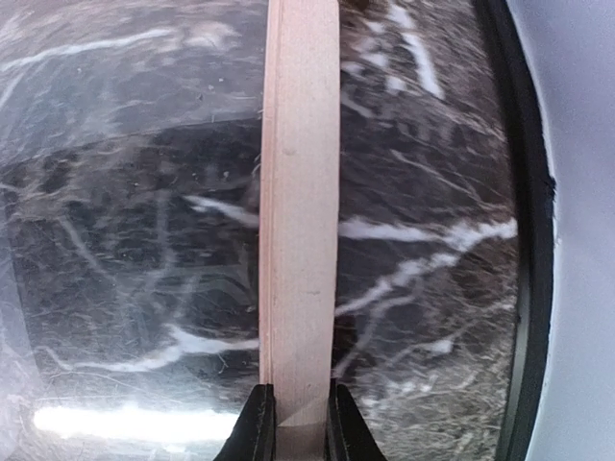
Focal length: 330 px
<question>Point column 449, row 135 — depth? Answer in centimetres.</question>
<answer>10.4</answer>
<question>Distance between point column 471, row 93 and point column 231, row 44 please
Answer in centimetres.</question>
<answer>8.7</answer>
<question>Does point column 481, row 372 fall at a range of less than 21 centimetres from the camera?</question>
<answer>yes</answer>
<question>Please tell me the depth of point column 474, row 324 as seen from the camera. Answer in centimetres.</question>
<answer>10.9</answer>
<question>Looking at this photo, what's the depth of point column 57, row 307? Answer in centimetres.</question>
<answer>9.6</answer>
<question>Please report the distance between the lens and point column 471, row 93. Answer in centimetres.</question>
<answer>10.3</answer>
